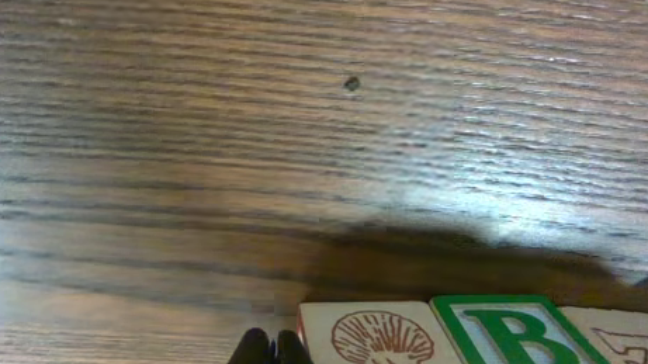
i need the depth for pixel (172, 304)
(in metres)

0.102

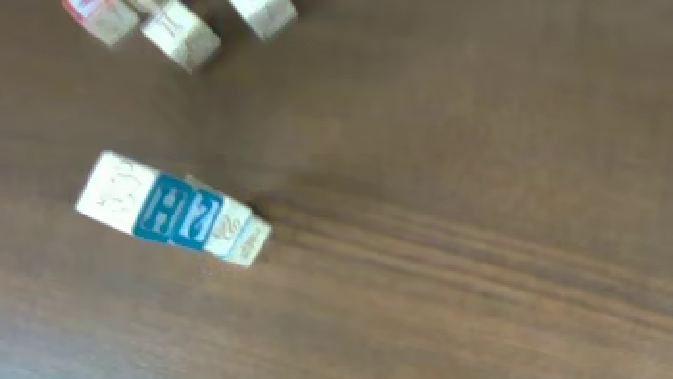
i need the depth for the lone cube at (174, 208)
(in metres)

0.302

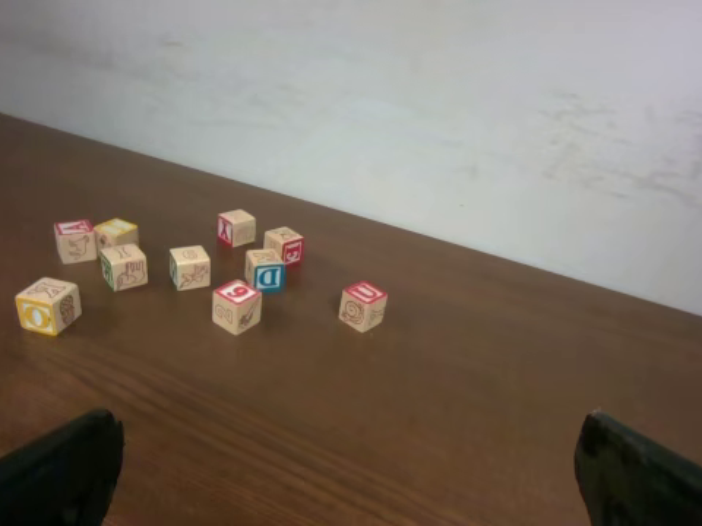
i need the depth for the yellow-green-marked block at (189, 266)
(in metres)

0.430

